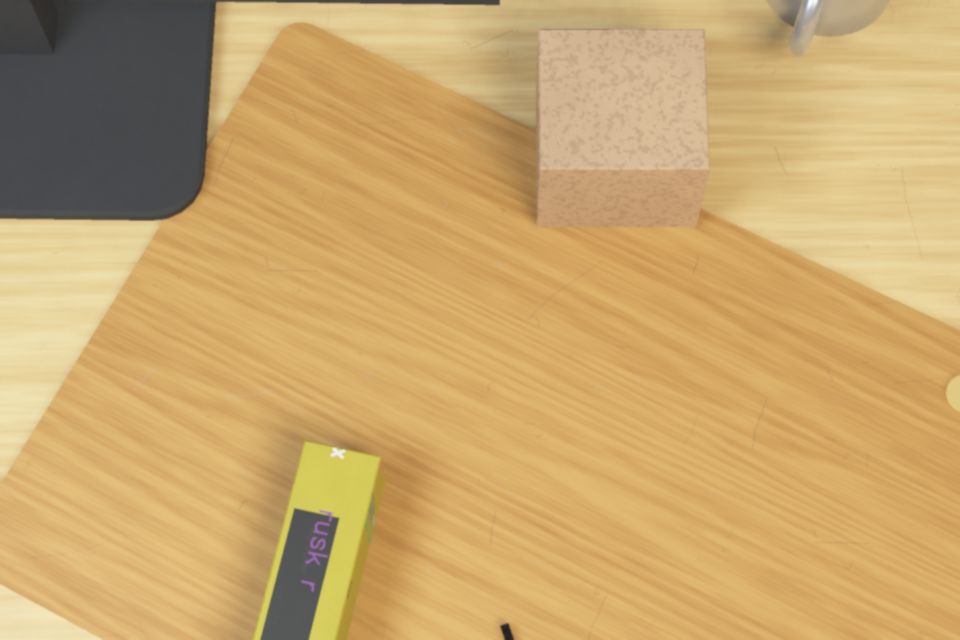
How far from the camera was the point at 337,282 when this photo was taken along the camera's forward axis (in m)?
1.051

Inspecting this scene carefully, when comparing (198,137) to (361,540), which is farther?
(198,137)

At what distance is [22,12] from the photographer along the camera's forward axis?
3.412 ft

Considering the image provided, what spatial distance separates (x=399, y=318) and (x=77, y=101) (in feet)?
0.677

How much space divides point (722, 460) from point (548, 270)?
132mm

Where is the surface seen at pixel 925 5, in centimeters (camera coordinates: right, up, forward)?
(23.9, 16.9, 110.4)

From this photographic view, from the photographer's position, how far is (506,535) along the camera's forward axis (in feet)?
3.302

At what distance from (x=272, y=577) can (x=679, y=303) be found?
25.2 centimetres

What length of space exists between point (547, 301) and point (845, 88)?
0.655 ft

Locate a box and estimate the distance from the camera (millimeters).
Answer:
(621,127), 996 millimeters

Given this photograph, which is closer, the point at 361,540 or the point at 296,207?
the point at 361,540

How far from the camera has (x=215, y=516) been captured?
3.317 feet

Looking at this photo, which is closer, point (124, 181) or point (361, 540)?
point (361, 540)

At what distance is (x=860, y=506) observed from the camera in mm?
1010

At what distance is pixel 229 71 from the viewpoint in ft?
3.590

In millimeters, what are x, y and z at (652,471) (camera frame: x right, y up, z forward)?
(85, -75, 1017)

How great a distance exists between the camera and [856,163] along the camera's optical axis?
1.074 metres

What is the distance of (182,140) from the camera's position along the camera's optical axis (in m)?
1.067
